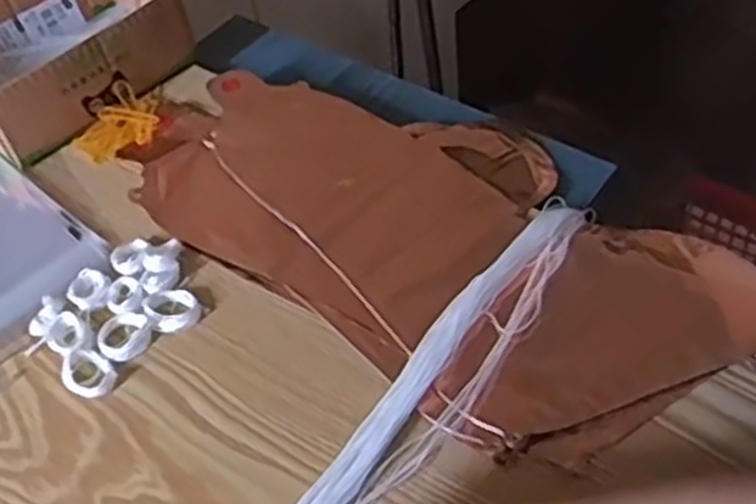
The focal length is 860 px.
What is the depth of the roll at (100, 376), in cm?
53.5
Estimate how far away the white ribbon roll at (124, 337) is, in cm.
55.3
